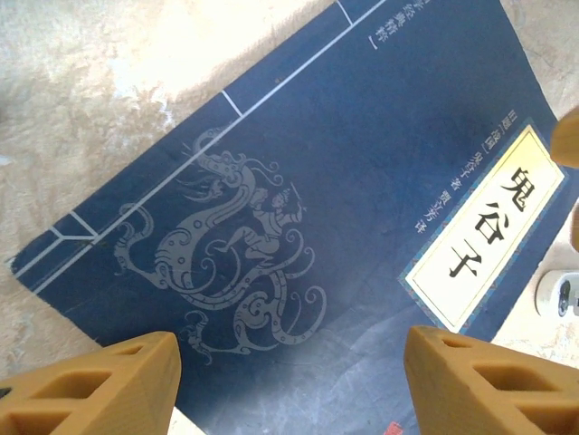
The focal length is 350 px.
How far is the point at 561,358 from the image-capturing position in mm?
203

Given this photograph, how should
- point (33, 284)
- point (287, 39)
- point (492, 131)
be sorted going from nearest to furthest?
point (33, 284)
point (287, 39)
point (492, 131)

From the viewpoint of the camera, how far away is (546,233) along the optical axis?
15.5cm

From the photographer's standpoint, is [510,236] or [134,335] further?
[510,236]

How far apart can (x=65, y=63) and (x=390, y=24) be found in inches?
4.01

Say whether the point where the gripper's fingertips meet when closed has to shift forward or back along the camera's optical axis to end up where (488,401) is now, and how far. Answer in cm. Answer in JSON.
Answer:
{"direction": "back", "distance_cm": 3.6}

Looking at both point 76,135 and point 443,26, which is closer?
point 76,135

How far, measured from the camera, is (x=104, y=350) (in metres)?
0.08

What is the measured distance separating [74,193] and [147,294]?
3.2cm

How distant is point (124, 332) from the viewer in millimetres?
90

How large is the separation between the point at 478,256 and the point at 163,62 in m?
0.13

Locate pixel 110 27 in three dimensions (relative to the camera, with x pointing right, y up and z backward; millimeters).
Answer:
(-45, 49, -91)

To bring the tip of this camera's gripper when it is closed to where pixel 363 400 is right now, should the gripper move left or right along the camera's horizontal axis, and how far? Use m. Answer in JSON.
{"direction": "right", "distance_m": 0.026}

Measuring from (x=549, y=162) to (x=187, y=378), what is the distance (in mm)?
172

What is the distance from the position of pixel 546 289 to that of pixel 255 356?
0.17 meters

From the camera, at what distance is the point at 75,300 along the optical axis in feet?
0.28

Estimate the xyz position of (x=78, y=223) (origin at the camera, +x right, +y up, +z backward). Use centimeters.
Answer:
(-5.1, -0.2, -8.6)

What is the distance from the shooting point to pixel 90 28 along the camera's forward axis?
0.09m

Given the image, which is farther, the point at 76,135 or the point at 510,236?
the point at 510,236

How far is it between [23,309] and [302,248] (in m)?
0.07

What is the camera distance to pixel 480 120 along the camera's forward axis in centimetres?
14.0

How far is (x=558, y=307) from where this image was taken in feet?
0.61

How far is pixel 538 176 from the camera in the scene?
153 millimetres

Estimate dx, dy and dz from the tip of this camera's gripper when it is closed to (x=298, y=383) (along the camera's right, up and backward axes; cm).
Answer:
(0.3, -1.9, -1.7)

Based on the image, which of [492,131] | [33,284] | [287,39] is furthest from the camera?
[492,131]

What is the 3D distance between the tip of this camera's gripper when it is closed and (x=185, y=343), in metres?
0.03

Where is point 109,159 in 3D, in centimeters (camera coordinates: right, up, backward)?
(-4.7, 1.5, -9.3)
